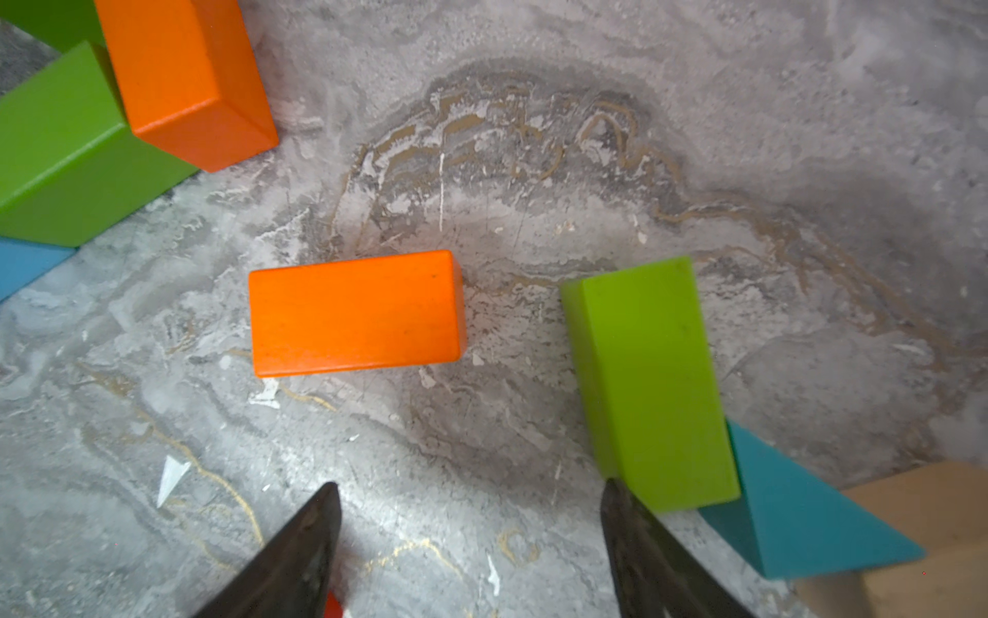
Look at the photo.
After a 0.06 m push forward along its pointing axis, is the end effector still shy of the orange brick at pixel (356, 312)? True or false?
False.

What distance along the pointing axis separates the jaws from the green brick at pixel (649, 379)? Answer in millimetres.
11 mm.

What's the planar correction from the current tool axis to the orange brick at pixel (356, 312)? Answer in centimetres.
3.5 cm to the left, then 4.2 cm up.

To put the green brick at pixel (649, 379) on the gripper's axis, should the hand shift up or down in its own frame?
Up.

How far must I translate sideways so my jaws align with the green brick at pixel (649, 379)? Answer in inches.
1.8 in to the right.

